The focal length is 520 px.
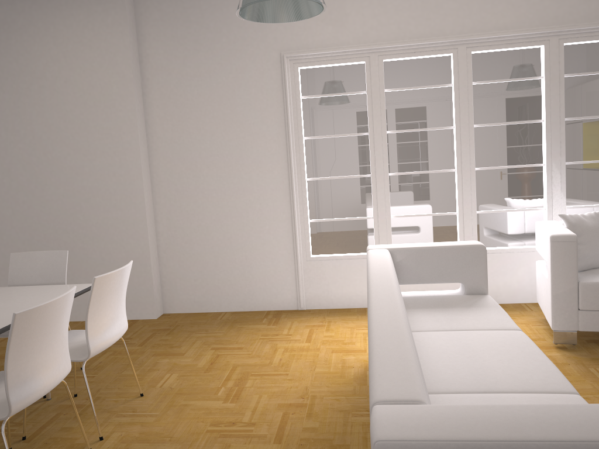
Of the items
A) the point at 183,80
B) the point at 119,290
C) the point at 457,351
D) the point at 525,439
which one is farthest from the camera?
the point at 183,80

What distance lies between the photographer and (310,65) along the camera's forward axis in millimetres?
4939

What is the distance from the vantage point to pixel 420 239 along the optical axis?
503 centimetres

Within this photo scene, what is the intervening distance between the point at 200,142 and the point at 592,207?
12.4 ft

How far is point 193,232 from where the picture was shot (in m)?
5.26

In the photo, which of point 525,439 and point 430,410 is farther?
point 430,410

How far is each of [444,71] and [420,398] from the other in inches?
160

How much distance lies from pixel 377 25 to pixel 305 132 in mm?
1191

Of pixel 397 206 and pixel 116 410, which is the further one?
pixel 397 206

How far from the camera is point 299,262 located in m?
5.14

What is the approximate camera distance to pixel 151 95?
5.16 meters

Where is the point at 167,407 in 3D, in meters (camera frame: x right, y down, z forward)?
(-0.84, 1.22, 3.27)

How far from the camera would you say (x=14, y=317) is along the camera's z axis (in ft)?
7.25

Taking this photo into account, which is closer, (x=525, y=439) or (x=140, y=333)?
(x=525, y=439)

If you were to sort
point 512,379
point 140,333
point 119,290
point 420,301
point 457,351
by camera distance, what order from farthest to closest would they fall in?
point 140,333 > point 420,301 > point 119,290 > point 457,351 > point 512,379

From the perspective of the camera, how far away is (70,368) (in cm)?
271

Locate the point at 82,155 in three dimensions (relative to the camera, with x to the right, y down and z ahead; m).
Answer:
(-2.15, -0.58, 5.13)

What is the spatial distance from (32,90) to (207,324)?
288cm

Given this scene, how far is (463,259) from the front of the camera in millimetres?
3498

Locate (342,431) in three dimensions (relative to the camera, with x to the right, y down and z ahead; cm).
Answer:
(24, 119, 284)

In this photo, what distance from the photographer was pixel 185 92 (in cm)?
511

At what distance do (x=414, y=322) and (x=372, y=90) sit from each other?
8.61ft

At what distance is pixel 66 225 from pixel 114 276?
256cm
